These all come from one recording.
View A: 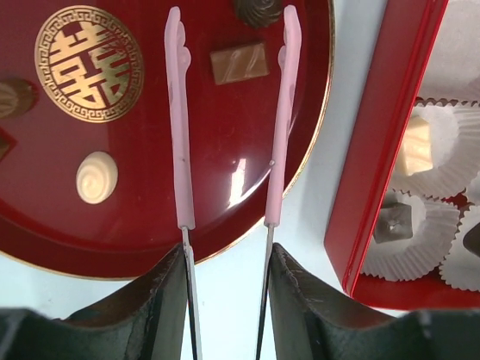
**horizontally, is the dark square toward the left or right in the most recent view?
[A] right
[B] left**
[A]

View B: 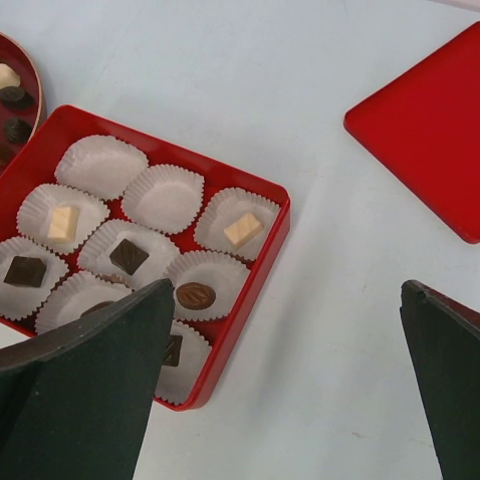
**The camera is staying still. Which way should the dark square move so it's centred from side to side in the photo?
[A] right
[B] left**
[A]

